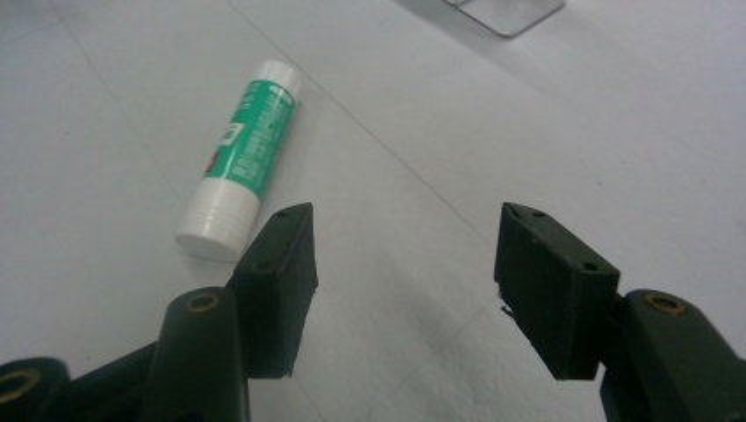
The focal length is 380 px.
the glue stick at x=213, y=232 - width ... 2 cm.
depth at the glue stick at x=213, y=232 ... 14 cm.
